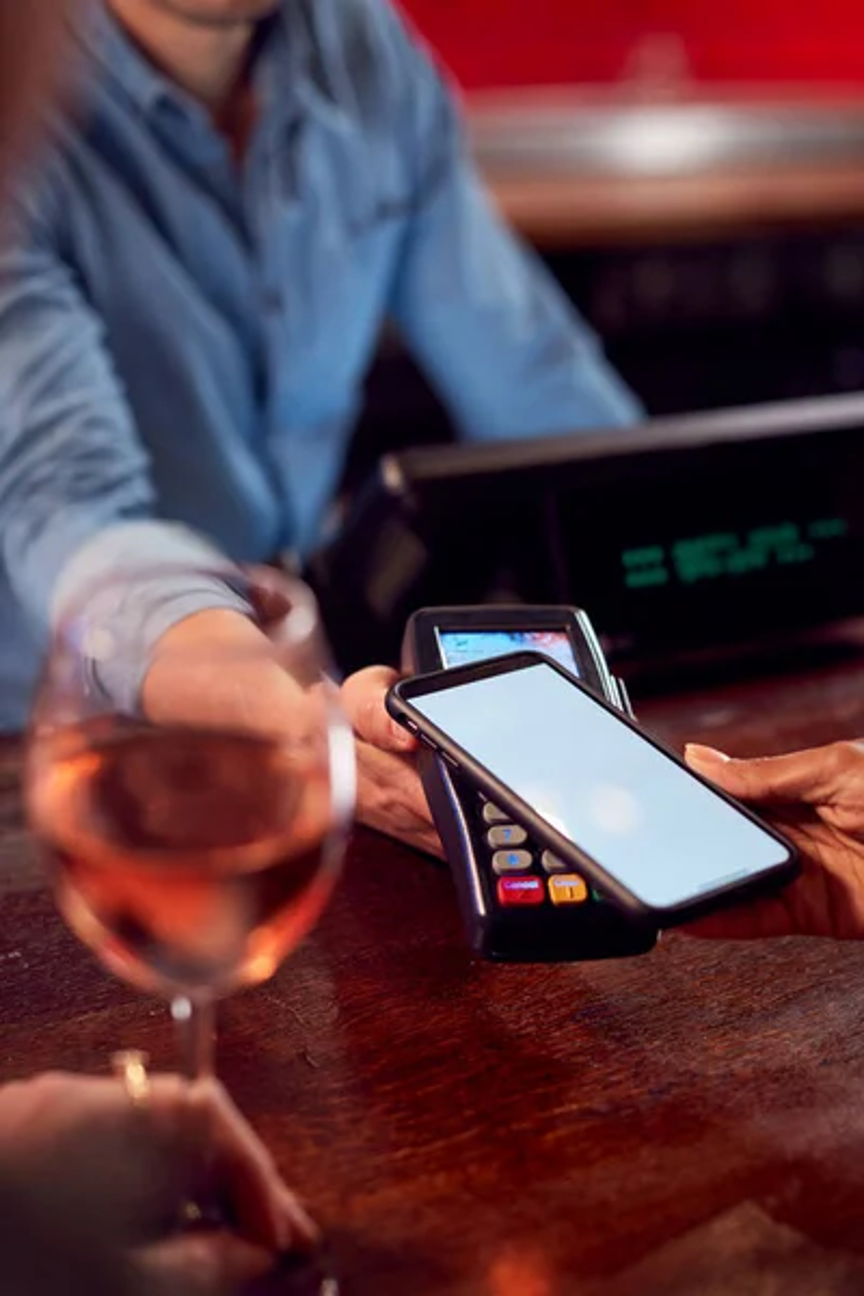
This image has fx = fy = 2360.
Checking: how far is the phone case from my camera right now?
The camera is separated from the phone case by 77.0 cm.

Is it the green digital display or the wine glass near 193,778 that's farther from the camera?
Of the green digital display and the wine glass near 193,778, the more distant from the viewpoint is the green digital display.

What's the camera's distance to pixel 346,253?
Looking through the camera, pixel 346,253 is about 148.0 cm away.

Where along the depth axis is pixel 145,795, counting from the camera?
Seen from the camera, pixel 145,795 lies at a depth of 64.9 cm.

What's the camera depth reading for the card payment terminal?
The scene depth at the card payment terminal is 79.7 cm.

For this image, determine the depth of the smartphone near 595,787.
The smartphone near 595,787 is at a depth of 79.8 cm.

